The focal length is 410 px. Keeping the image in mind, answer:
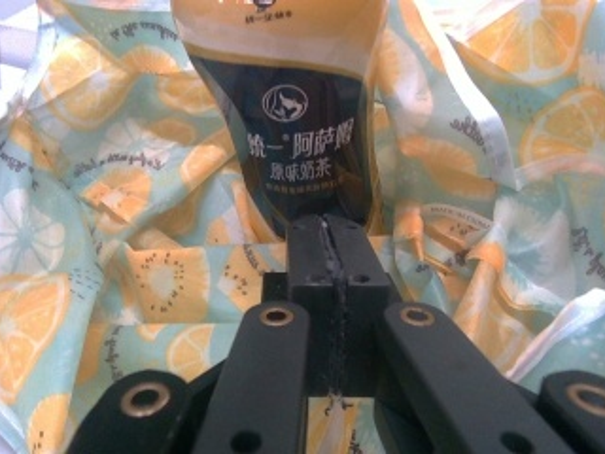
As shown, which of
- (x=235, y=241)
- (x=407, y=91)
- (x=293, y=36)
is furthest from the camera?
(x=235, y=241)

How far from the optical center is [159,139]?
22.2cm

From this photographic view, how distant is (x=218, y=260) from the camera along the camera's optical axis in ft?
0.55

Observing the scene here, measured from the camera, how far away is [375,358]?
81mm

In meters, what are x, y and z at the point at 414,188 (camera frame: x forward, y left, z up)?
(0.162, -0.044, 0.015)

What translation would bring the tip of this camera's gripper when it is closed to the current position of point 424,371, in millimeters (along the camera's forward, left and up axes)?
(-53, -13, -12)

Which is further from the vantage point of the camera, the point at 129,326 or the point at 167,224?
the point at 167,224

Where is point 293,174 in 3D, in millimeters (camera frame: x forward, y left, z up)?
(138, 3, 17)

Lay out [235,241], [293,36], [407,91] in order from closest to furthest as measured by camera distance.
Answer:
[293,36], [407,91], [235,241]

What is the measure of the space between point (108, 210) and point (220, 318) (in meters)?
0.08

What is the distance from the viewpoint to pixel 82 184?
0.685 ft

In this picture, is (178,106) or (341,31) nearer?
(341,31)

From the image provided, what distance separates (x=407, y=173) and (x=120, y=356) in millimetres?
132

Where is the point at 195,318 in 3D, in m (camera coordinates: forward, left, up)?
(0.168, 0.044, -0.038)

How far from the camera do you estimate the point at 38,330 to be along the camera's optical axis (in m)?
0.14

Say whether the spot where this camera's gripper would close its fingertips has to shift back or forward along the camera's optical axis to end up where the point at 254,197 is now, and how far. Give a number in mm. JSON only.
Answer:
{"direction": "forward", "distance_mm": 46}

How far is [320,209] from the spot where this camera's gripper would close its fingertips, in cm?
4.1

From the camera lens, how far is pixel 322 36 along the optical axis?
0.342 feet

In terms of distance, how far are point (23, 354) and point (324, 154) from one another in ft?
0.41

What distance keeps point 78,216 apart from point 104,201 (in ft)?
0.05

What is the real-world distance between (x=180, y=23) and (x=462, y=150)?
0.321ft

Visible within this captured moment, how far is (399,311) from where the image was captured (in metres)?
0.07

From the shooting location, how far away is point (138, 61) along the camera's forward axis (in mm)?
203

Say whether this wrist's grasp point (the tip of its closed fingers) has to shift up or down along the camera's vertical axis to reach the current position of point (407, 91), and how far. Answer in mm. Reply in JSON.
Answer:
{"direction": "up", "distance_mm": 55}

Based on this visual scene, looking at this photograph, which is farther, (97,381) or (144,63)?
(144,63)

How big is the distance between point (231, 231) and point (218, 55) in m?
0.10

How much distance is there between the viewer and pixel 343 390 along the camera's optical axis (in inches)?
3.24
